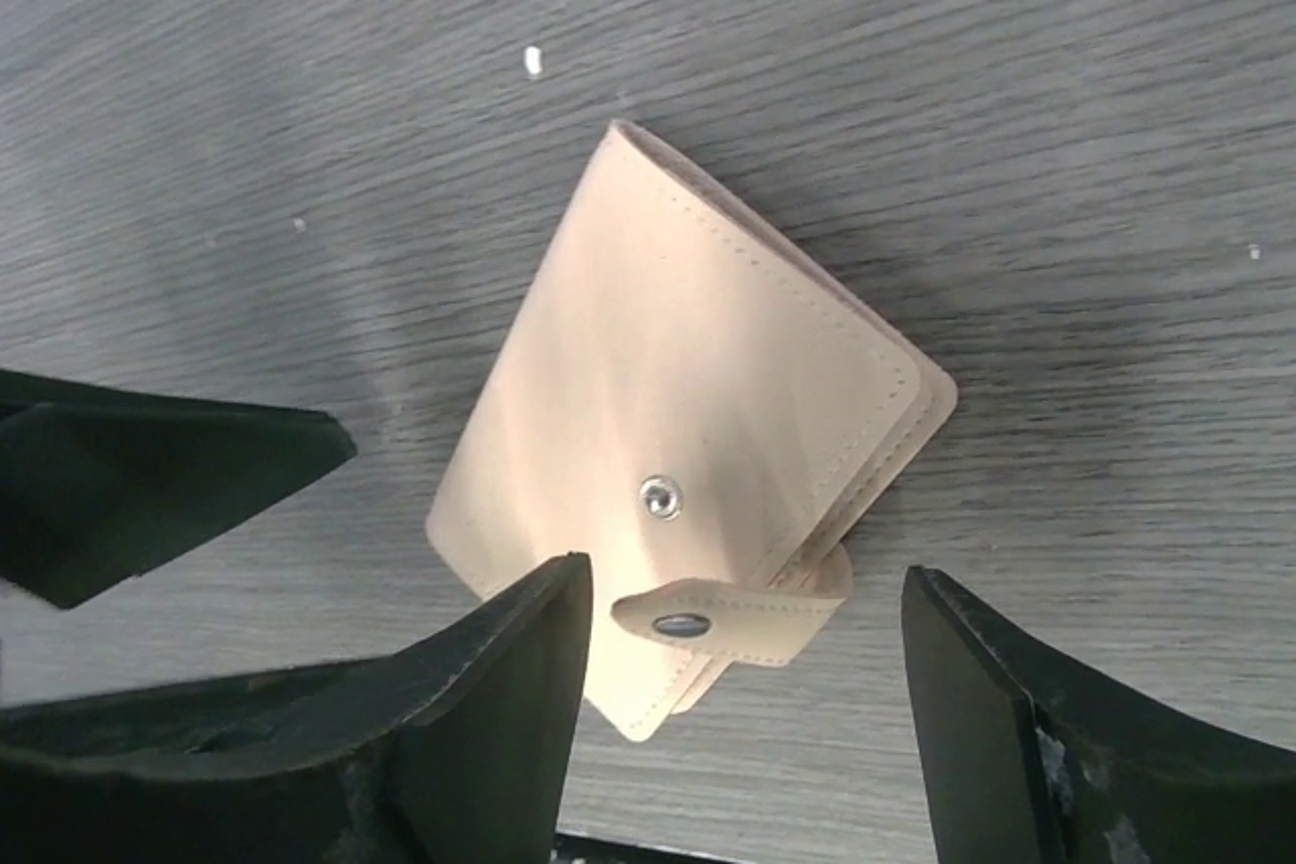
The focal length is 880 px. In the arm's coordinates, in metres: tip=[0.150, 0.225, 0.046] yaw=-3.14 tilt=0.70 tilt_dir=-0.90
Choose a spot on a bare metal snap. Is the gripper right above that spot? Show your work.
Bare metal snap: at (683, 626)
Going straight down, the gripper lands at: (740, 586)
Offset right in the image ≈ -0.007 m
Offset up in the image ≈ -0.007 m
Image right, in the arm's axes = (cos(yaw), sin(yaw)) = (cos(-3.14), sin(-3.14)) = (-1.000, -0.002)
Image up, in the arm's axes = (-sin(yaw), cos(yaw)) = (0.002, -1.000)
Move = offset right × image right + offset up × image up = -0.007 × (-1.000, -0.002) + (-0.007) × (0.002, -1.000) = (0.007, 0.007) m
Goal = tip + move = (0.150, 0.225) + (0.007, 0.007) = (0.157, 0.232) m
Length of the move = √(0.007² + 0.007²) = 0.010 m
Lined up (within 0.02 m)? 0.010 < 0.02, so yes
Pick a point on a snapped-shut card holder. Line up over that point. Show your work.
Snapped-shut card holder: at (711, 405)
Going straight down, the gripper lands at: (740, 586)
Offset right in the image ≈ -0.012 m
Offset up in the image ≈ 0.027 m
Image right, in the arm's axes = (cos(yaw), sin(yaw)) = (cos(-3.14), sin(-3.14)) = (-1.000, -0.002)
Image up, in the arm's axes = (-sin(yaw), cos(yaw)) = (0.002, -1.000)
Move = offset right × image right + offset up × image up = -0.012 × (-1.000, -0.002) + 0.027 × (0.002, -1.000) = (0.012, -0.027) m
Goal = tip + move = (0.150, 0.225) + (0.012, -0.027) = (0.162, 0.198) m
Length of the move = √(0.012² + (-0.027)²) = 0.030 m
Lined up before the move (within 0.02 m)? 0.030 ≥ 0.02, so no
